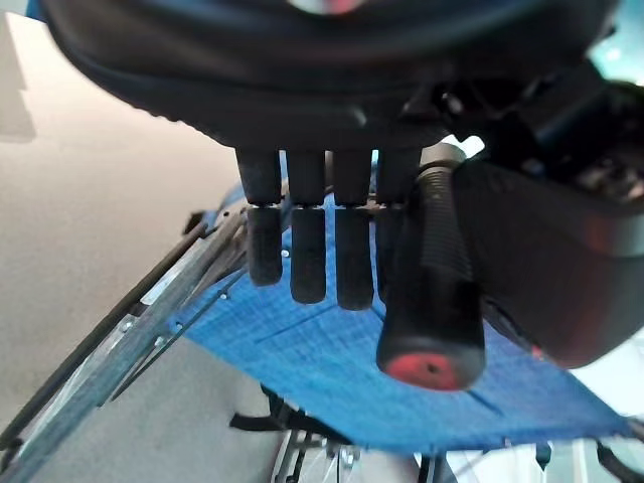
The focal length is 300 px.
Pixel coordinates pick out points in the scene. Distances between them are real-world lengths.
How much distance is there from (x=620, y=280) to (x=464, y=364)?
0.04m

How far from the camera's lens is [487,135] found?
6.0 centimetres

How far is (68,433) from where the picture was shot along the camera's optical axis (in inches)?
7.11

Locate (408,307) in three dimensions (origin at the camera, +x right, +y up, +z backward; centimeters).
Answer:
(1.8, -1.4, -7.7)

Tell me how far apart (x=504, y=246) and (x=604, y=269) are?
1.7 centimetres

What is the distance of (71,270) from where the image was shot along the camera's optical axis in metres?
0.68

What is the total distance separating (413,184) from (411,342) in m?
0.05

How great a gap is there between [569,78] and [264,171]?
9.1 centimetres

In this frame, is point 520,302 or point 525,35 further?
point 520,302

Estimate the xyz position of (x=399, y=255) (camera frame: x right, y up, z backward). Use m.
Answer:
(0.019, -0.001, -0.090)

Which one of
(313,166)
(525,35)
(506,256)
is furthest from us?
(313,166)

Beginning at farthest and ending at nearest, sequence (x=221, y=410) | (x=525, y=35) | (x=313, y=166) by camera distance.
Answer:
(x=221, y=410) → (x=313, y=166) → (x=525, y=35)

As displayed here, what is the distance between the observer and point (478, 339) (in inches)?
3.05

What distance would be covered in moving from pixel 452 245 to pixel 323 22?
2.33 inches

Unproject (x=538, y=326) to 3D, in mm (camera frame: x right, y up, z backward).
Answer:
(44, -17, -67)

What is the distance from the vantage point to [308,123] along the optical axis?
0.07m

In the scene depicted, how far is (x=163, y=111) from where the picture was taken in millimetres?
65

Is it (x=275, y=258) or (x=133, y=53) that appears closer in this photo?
(x=133, y=53)

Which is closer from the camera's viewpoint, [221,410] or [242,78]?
[242,78]

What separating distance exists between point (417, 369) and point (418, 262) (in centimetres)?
3.1

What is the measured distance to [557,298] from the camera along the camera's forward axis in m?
0.06

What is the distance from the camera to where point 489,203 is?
64 mm

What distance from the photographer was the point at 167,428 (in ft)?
2.21
